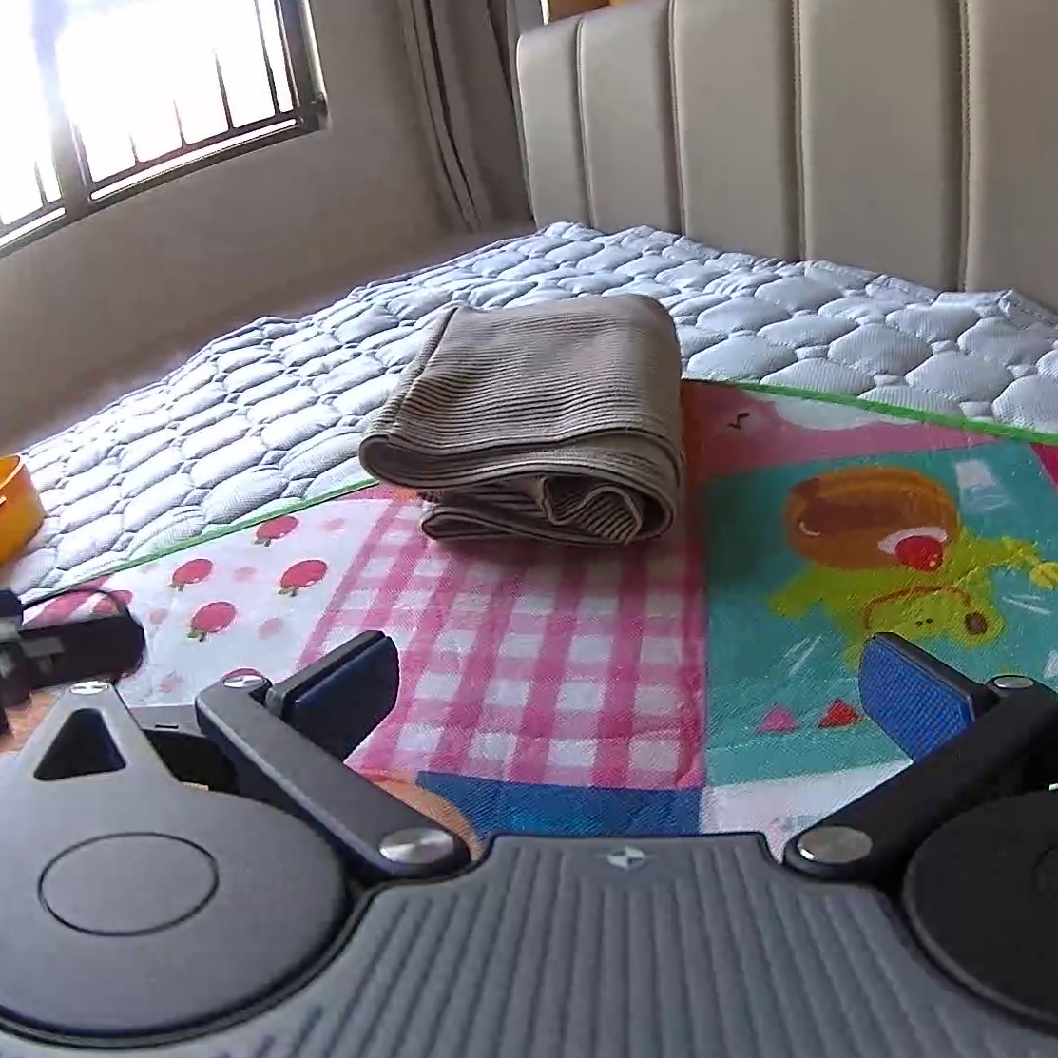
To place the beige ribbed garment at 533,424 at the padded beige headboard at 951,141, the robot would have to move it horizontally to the right in the image.
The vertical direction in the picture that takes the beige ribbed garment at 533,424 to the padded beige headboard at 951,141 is up.
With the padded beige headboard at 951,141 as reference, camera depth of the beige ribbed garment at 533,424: closer.
